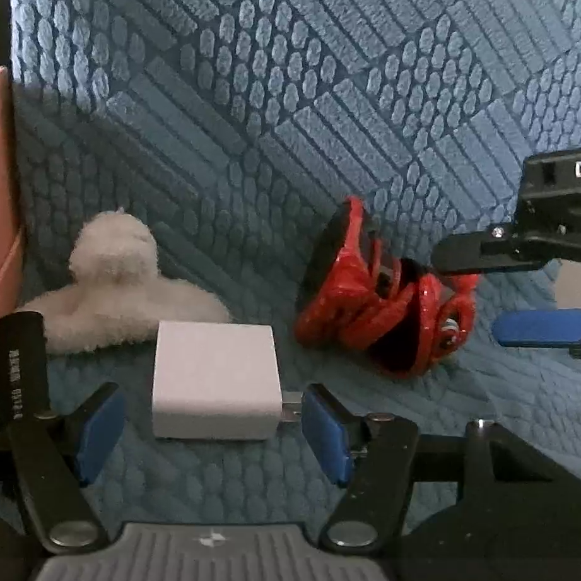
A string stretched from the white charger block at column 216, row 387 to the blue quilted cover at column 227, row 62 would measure 14.1 centimetres.
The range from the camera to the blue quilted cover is 19.8 centimetres.
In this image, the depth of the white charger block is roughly 18.6 centimetres.
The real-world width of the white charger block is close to 5.1 centimetres.
